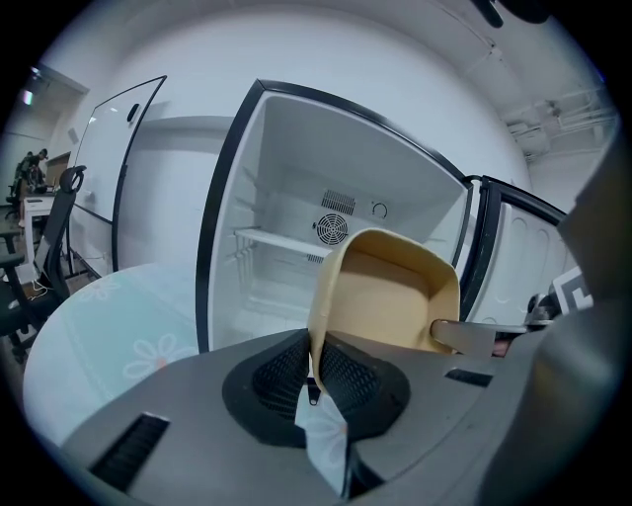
Next: depth of the surface at (210, 159) minus depth of the container near (388, 292). Answer in m. Return JSON.
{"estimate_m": 0.503}
Which of the two, the surface at (263, 157) or the surface at (364, 289), is further from the camera? Return JSON.
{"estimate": "surface at (263, 157)"}
From this vantage point, how far off is the surface at (396, 214) (m)? Return JSON.
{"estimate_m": 0.391}
What's the depth of the surface at (202, 249) in this frame (m)? Return JSON.
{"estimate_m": 0.159}
If you stretched a string from the container near (388, 292) straight to the surface at (263, 157), how long would it be (m)? Return JSON.
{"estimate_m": 0.260}
Checking: how far is the surface at (447, 312) from my camera right now (m)? Return JSON.
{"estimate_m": 0.138}
For this image, determine the depth of the surface at (366, 311). Answer in m. Return JSON.
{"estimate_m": 0.136}
